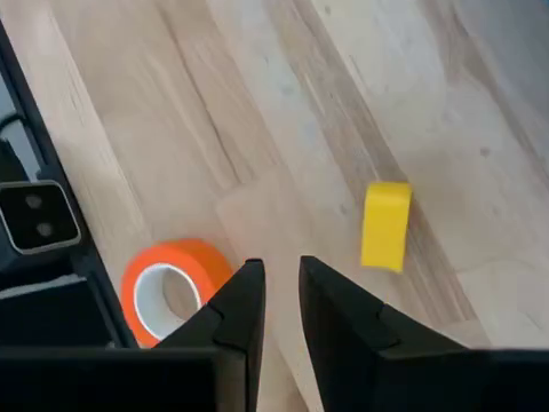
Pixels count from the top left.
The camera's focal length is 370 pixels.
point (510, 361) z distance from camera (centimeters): 3.6
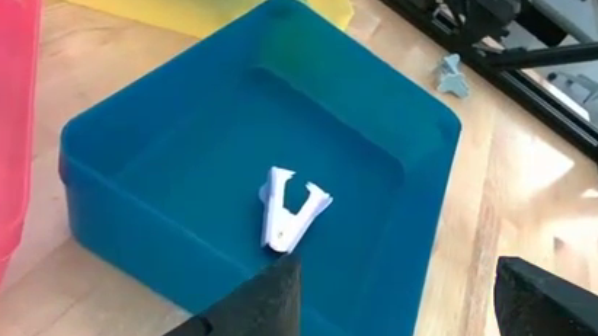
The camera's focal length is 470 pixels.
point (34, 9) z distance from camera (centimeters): 27.2
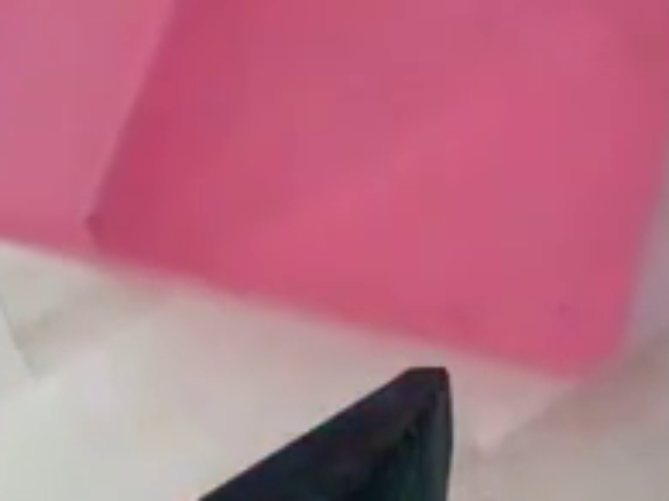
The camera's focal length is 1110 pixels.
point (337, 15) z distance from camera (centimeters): 35.7
